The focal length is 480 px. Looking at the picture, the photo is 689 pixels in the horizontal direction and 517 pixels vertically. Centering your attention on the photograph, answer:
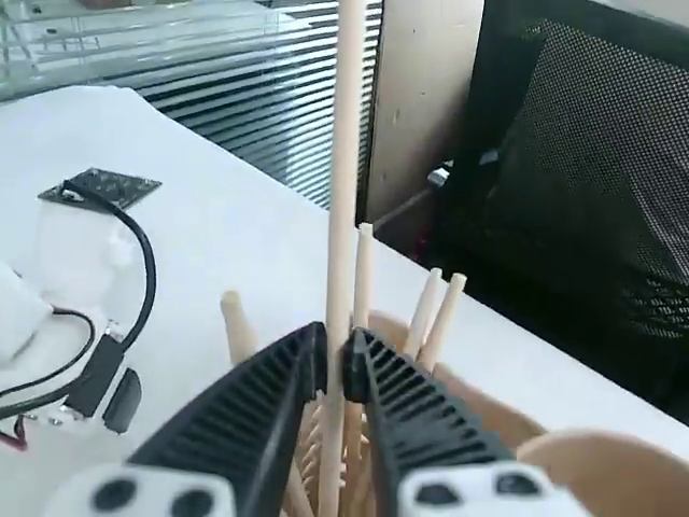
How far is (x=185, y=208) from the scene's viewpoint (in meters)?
0.442

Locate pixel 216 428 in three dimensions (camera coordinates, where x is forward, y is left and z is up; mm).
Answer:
(92, 26, -32)

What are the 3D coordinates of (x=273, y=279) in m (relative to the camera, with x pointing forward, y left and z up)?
(0.388, 0.065, -0.017)

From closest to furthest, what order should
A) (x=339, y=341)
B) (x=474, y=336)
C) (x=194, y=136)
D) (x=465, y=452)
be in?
(x=465, y=452) → (x=339, y=341) → (x=474, y=336) → (x=194, y=136)

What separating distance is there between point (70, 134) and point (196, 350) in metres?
0.323

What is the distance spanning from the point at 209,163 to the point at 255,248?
0.147 meters

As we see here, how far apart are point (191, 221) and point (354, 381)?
0.346m

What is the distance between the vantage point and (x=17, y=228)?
1.278 ft

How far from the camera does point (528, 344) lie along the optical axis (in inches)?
15.09

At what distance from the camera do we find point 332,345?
0.134 metres

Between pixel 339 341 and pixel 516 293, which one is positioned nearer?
pixel 339 341

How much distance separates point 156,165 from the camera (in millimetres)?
489

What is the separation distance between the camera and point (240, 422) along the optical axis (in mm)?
94

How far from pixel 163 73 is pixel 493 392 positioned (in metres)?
0.675

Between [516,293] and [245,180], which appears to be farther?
[516,293]

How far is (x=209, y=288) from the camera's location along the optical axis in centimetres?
37.1

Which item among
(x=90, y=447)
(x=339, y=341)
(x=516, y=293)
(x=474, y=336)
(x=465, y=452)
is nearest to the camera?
(x=465, y=452)

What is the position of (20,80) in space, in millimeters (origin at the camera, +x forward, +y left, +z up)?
(582, 402, 215)

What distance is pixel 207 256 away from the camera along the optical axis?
0.397 m

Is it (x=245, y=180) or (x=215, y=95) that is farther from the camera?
(x=215, y=95)

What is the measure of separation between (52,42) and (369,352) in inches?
26.91

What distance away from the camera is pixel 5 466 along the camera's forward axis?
0.831 ft

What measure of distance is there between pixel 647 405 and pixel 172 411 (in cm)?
33.1
